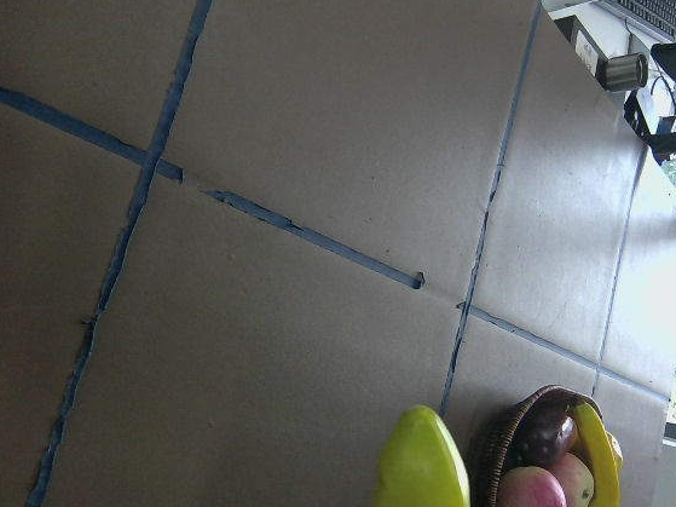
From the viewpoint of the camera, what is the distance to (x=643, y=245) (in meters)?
1.004

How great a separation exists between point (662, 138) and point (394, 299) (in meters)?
0.857

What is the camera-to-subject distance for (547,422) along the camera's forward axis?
26.82 inches

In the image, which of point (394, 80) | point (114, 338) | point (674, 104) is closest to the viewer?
point (114, 338)

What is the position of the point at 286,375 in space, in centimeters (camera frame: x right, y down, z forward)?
(-4.3, 10.1, 46.2)

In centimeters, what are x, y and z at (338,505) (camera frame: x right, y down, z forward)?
(0.0, 23.0, 50.9)

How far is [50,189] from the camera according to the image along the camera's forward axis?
1.099ft

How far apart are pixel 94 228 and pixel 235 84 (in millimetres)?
148

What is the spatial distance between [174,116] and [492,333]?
1.495 ft

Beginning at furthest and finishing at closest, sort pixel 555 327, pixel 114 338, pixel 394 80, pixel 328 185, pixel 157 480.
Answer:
pixel 555 327 → pixel 394 80 → pixel 328 185 → pixel 157 480 → pixel 114 338

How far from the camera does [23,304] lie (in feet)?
1.074

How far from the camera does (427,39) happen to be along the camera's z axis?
0.564 meters

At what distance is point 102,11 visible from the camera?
1.154ft

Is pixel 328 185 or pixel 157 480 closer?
pixel 157 480

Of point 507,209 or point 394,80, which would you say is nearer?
point 394,80

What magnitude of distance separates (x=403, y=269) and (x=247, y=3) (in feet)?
0.903

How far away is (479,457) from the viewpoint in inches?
26.19

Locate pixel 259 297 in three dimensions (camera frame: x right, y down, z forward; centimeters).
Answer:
(-6.2, 3.4, 44.0)

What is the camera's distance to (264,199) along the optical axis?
44.0 centimetres

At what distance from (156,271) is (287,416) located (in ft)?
0.554

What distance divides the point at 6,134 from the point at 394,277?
0.346 metres

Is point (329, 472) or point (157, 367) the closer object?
point (157, 367)

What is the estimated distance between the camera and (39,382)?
0.334 meters
